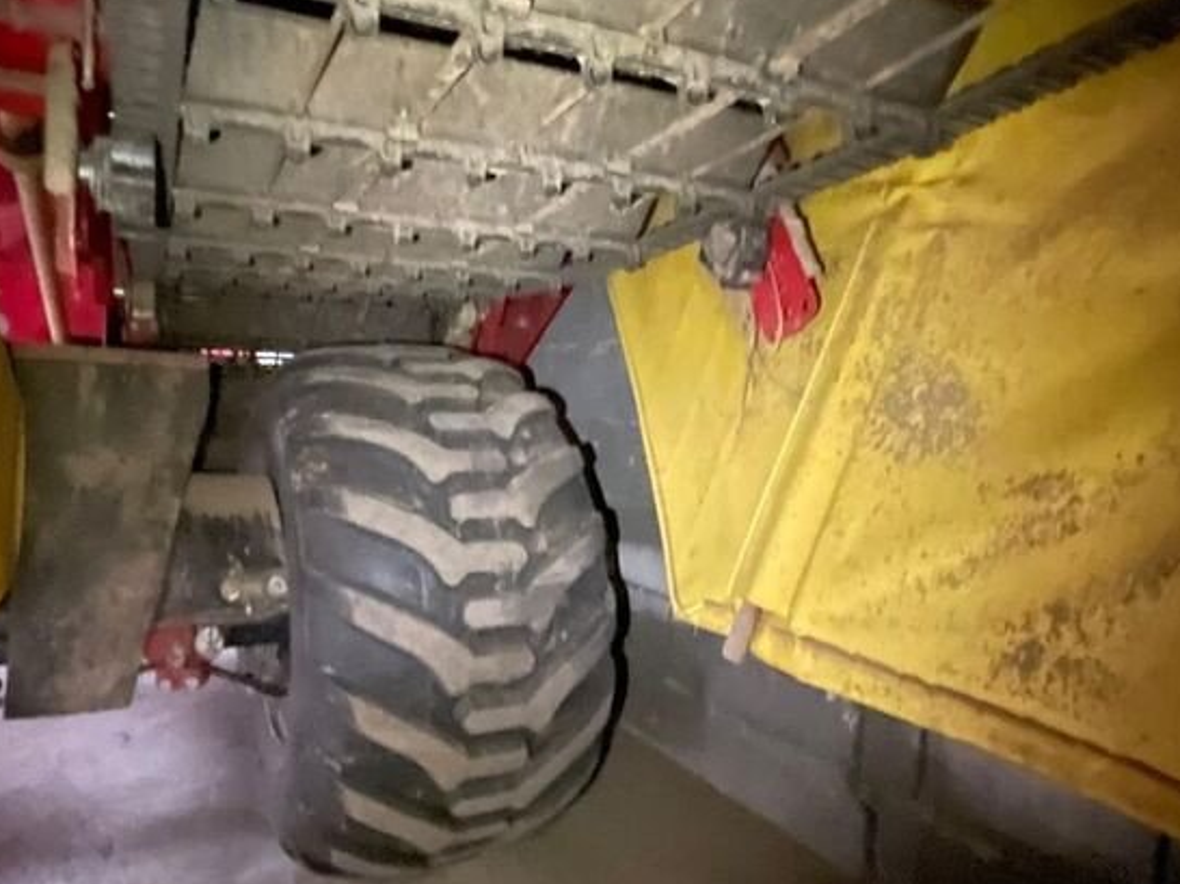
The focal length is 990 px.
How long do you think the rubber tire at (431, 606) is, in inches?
36.9 in.
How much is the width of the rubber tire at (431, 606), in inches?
22.9 in.
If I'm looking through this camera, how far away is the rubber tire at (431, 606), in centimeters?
173.2 cm.
